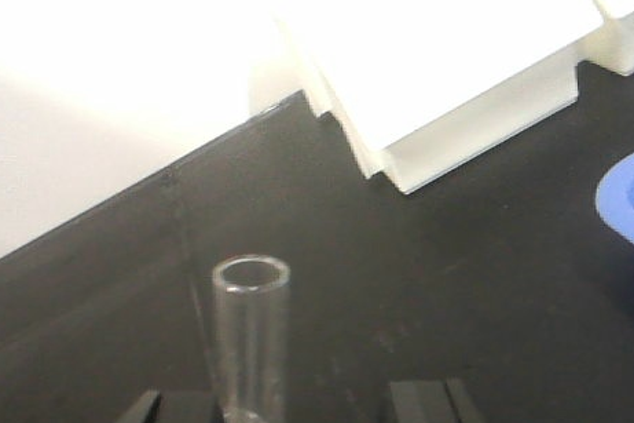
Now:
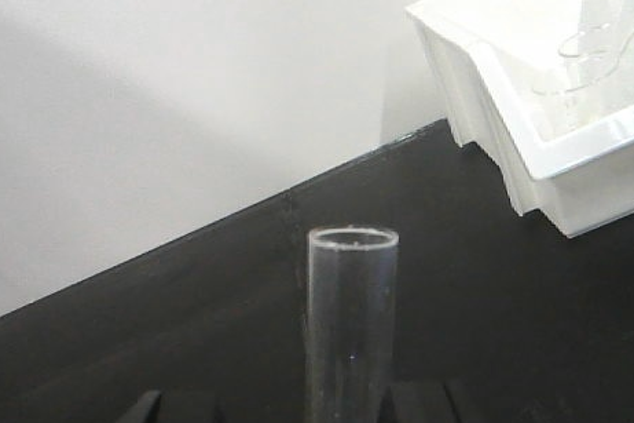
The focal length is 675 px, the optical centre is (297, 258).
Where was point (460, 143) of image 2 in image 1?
[316, 114]
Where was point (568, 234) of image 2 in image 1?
[405, 191]
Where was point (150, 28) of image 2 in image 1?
[11, 24]
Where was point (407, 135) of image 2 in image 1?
[272, 107]
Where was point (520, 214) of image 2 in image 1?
[367, 177]
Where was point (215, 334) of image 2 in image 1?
[114, 310]
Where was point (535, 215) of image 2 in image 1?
[379, 177]
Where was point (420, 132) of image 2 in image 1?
[282, 104]
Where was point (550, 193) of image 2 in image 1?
[387, 159]
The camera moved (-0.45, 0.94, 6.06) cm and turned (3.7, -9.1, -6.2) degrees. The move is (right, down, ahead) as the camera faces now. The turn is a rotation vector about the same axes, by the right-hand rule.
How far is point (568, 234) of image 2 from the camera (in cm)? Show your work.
Match in image 1: (405, 191)
Lens distortion: small
With the camera's turn undone = (405, 191) rotated by (-3.7, 9.1, 6.2) degrees = (523, 251)
Disparity in x = 523 - 568 = -45 px
Pixels from centre = 523 - 297 = 226 px
Depth = (focal length * move right - pixels from centre * move ahead) / disparity = (675 * (-0.45) - 226 * 6.06) / (-45) = (-303.75 - 1369.56) / (-45) = -1673.31 / (-45) = 37.2 cm
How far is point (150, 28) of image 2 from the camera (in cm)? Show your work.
Match in image 1: (11, 24)
Lens distortion: small
With the camera's turn undone = (11, 24) rotated by (-3.7, 9.1, 6.2) degrees = (157, 60)
Disparity in y = 60 - 28 = 32 px
Pixels from centre = 60 - 258 = -198 px
Depth = (focal length * move down - pixels from centre * move ahead) / disparity = (675 * 0.94 - (-198) * 6.06) / 32 = (634.5 - (-1199.88)) / 32 = 1834.38 / 32 = 57.3 cm
